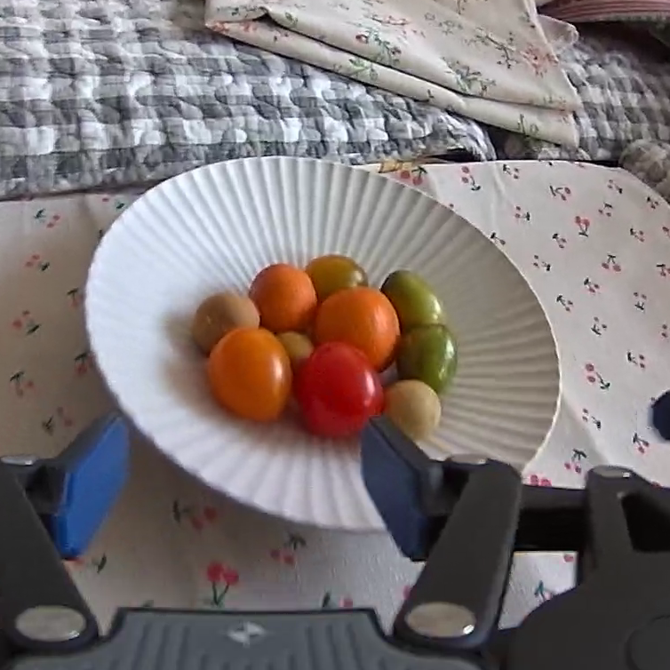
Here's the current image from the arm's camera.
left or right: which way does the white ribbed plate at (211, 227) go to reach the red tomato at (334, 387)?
right

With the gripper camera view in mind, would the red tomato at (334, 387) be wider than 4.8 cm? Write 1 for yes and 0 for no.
0

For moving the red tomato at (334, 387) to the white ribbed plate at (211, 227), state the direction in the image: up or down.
up

